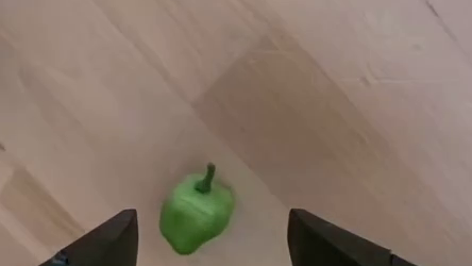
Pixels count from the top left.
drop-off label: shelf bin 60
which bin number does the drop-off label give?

The label says bin 60.

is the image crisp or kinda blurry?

a bit blurry

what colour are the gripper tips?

black

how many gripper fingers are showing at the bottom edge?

There are two gripper fingers showing.

how far the small green pepper at x=197, y=210 from gripper fingers
I need it in meters.

About 0.035 metres

